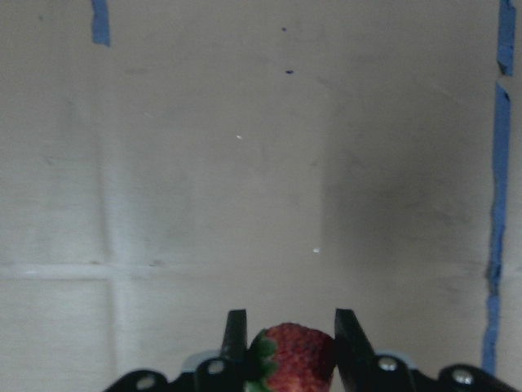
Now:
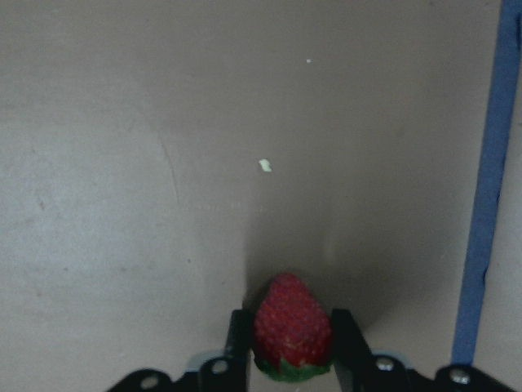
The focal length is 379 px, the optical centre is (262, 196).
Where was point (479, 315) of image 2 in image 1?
out of view
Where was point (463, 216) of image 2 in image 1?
out of view
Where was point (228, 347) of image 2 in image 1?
on the gripper
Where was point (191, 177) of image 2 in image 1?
out of view
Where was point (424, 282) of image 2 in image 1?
out of view
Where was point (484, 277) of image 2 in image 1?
out of view
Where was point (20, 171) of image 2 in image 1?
out of view
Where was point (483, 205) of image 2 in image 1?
out of view
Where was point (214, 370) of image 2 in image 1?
on the gripper
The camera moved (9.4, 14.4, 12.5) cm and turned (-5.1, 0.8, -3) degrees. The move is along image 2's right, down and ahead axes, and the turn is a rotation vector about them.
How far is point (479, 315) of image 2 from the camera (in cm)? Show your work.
Same point in image 1: out of view, so can't triangulate
Estimated depth ≈ 15.9 cm
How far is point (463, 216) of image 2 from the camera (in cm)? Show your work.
Same point in image 1: out of view, so can't triangulate
Estimated depth ≈ 15.0 cm
